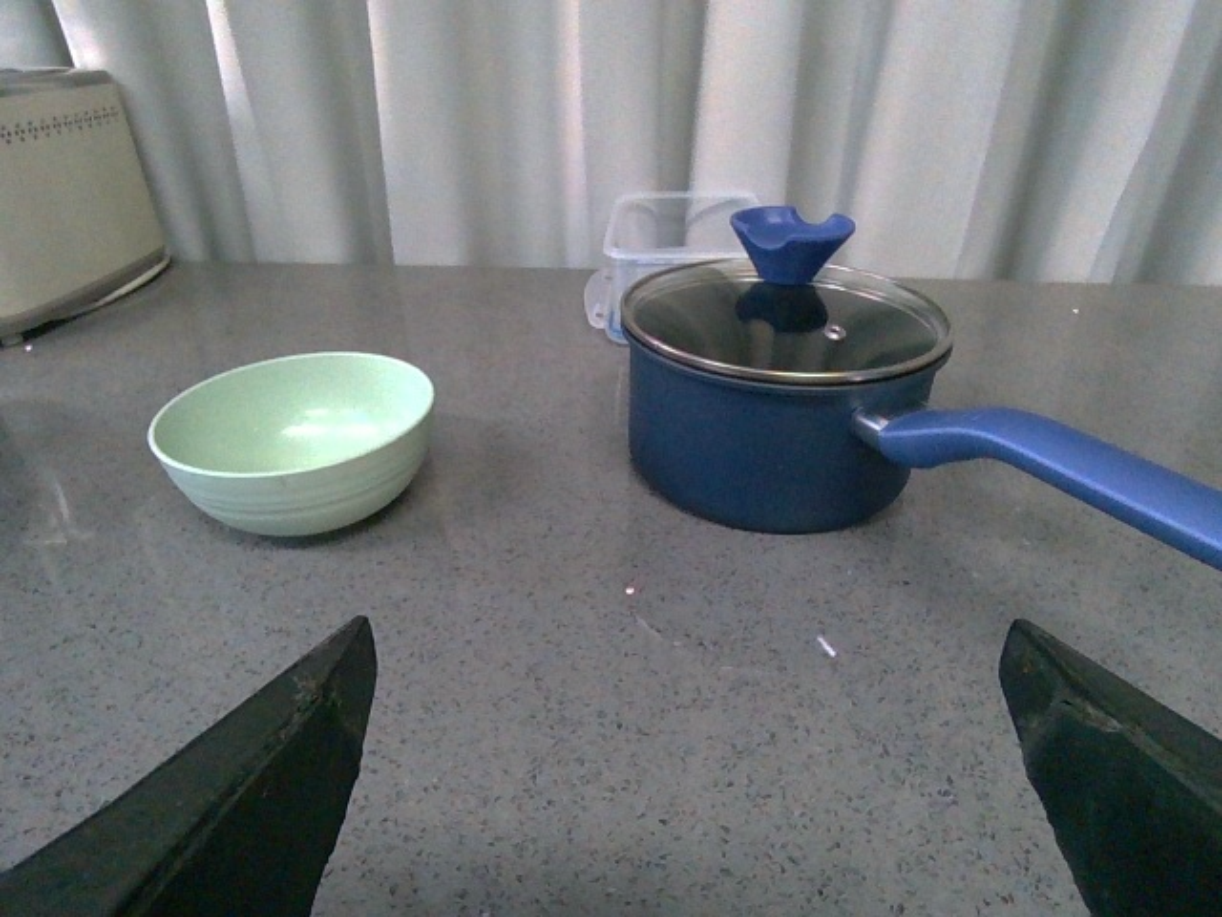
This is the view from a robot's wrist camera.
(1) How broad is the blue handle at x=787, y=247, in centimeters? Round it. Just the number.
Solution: 5
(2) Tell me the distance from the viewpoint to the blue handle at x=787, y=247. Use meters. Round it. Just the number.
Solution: 0.37
